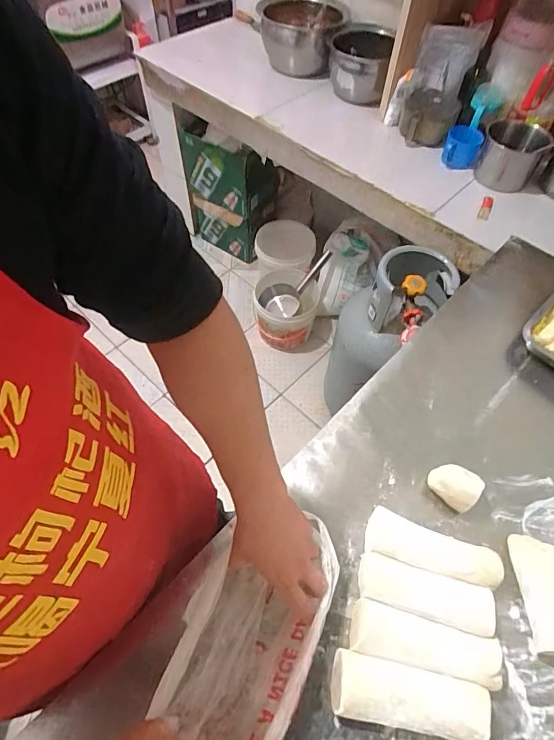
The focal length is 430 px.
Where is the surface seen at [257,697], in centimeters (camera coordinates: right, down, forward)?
(-2.1, 36.5, 49.5)

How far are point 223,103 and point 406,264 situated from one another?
0.735 m

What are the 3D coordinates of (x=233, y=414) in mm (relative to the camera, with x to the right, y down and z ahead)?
(-42, 42, 416)

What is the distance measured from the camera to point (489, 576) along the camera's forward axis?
532 mm

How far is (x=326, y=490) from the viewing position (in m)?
0.606

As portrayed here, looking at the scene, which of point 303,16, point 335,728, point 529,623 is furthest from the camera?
point 303,16

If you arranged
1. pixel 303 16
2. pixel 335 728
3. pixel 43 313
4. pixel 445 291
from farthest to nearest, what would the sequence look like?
1. pixel 303 16
2. pixel 445 291
3. pixel 335 728
4. pixel 43 313

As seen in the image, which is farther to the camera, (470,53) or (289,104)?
(289,104)

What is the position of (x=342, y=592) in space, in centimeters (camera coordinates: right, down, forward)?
(8.2, 27.8, 54.9)

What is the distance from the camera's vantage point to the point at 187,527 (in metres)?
0.577

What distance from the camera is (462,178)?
1.109 metres

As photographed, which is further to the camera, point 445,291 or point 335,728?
point 445,291

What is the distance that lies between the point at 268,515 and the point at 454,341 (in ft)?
1.684

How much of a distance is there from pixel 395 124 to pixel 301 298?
2.196ft

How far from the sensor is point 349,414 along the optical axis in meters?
0.680

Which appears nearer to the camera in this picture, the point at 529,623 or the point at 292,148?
the point at 529,623

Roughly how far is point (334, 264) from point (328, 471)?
3.658ft

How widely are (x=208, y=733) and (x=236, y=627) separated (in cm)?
9.9

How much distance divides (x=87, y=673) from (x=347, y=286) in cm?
139.8

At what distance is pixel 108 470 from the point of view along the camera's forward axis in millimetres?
363

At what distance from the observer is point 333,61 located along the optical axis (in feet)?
3.981

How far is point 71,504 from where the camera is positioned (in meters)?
0.320

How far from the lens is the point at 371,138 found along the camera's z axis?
1.284 m
